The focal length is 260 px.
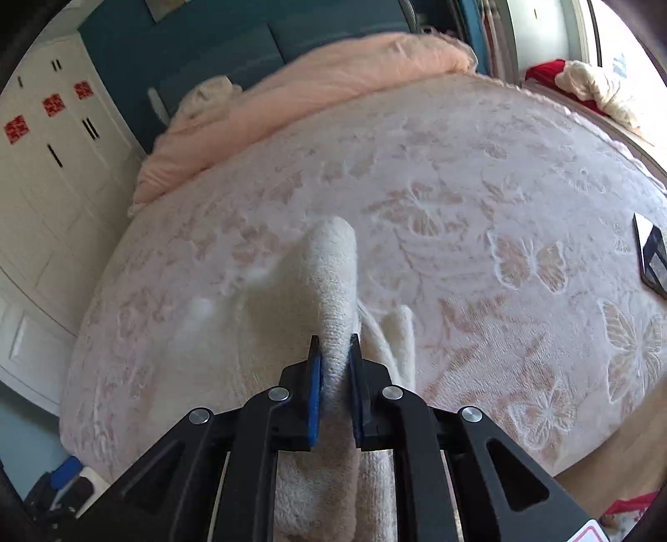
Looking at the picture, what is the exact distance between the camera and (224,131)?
2.539 feet

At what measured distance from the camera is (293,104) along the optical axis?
0.79 metres

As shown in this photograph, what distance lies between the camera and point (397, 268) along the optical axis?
0.948 ft

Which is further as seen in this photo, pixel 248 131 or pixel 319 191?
pixel 248 131

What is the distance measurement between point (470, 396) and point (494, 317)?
0.266 feet

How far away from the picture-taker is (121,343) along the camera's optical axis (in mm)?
383

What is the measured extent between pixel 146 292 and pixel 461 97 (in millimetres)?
1047

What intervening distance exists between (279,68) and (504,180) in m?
1.61

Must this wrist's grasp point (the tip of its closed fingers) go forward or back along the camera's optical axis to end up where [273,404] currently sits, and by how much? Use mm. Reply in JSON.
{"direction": "back", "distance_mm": 56}

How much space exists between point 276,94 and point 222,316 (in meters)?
0.88

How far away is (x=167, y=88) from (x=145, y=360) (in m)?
1.87

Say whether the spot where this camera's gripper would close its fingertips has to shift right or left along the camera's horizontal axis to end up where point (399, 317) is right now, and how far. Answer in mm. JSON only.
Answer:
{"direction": "right", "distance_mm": 61}

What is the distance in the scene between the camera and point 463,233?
0.948ft

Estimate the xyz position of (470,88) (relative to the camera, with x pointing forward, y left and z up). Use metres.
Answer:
(0.658, -0.502, 0.714)

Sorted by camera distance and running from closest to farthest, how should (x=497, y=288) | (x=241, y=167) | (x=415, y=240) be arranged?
(x=497, y=288), (x=415, y=240), (x=241, y=167)

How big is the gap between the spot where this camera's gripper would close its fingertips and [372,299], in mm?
152

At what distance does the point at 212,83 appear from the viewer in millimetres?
1060

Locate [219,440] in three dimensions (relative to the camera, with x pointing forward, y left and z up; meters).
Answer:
(0.061, 0.035, -0.048)

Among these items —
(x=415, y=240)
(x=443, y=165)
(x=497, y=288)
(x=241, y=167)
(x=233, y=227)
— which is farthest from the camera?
(x=241, y=167)

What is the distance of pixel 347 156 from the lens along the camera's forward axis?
1.659ft

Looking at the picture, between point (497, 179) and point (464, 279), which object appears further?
point (497, 179)

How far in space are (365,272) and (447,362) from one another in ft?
0.46

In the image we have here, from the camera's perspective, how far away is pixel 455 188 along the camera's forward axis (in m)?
0.35

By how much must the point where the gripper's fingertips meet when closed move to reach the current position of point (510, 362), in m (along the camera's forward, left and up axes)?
(0.054, -0.155, -0.036)

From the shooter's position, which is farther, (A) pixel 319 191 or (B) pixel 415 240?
(A) pixel 319 191

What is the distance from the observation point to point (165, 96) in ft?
3.81

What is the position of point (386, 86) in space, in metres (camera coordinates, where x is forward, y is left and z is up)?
(0.835, -0.212, 0.803)
